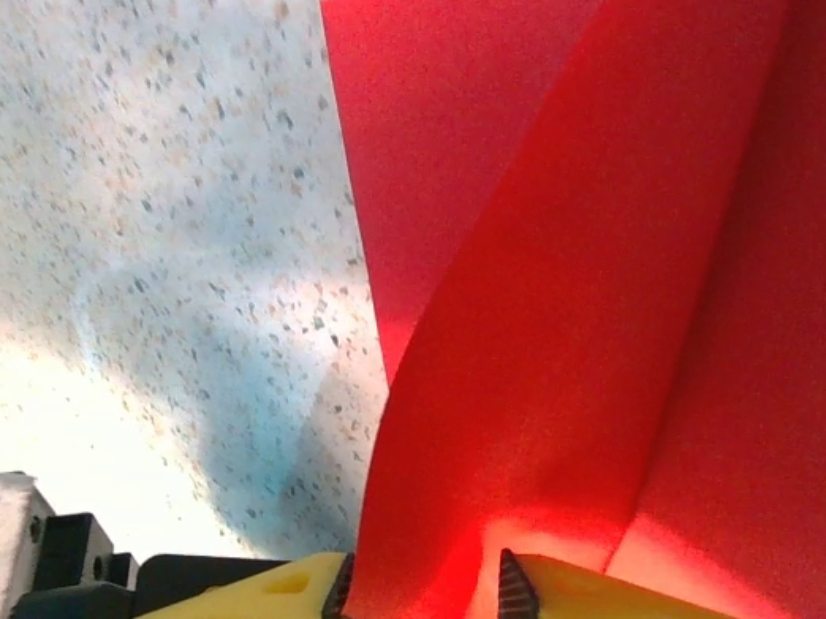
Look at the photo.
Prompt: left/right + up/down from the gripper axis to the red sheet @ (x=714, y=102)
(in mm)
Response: right 34 mm, then up 67 mm

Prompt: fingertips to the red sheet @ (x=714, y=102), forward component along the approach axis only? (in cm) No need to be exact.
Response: approx. 1 cm

